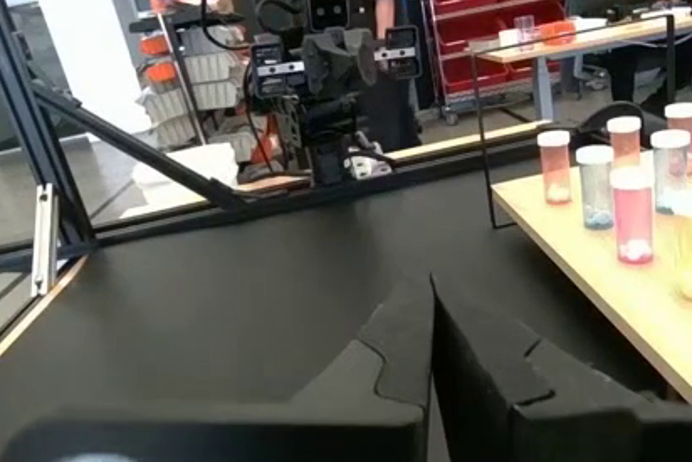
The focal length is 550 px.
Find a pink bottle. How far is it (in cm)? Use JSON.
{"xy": [630, 180], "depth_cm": 35.1}
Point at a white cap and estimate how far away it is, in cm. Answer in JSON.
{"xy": [597, 153], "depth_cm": 43.5}
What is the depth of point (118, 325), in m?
0.526
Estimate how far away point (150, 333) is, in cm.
50.0
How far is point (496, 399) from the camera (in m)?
0.064
